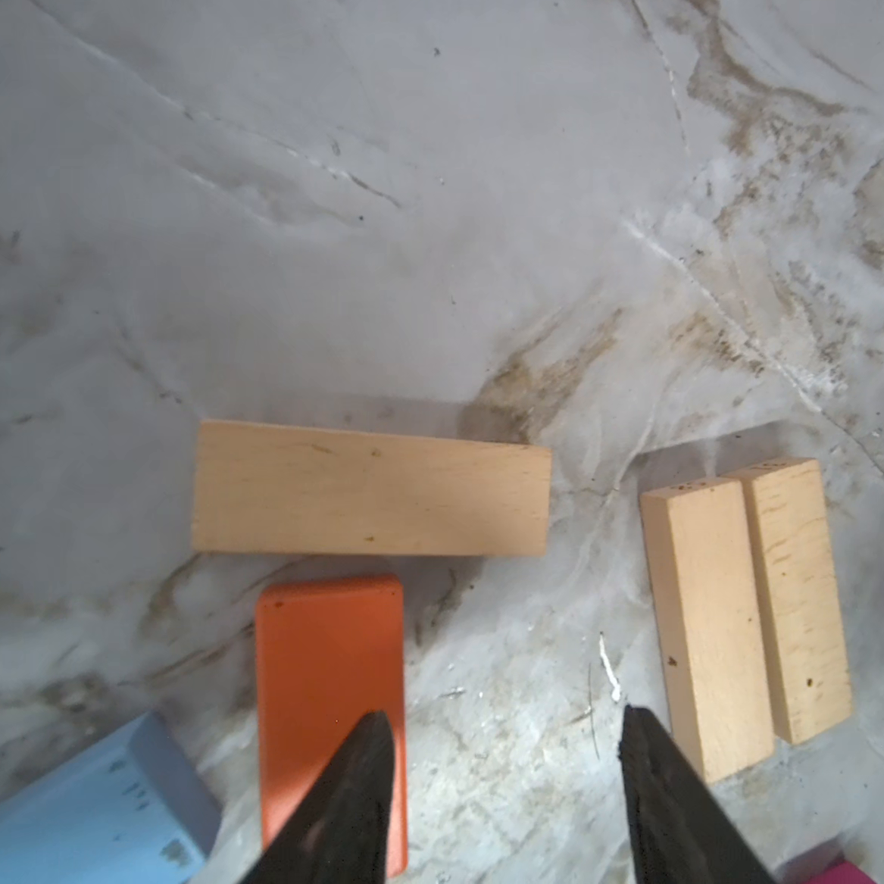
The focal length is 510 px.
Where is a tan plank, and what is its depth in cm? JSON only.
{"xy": [295, 491], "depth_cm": 10.6}
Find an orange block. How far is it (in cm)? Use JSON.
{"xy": [326, 626], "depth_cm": 10.8}
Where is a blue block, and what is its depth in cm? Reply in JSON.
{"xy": [119, 819], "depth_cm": 9.7}
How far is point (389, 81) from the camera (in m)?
0.125
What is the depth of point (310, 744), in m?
0.107
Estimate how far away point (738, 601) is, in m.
0.143
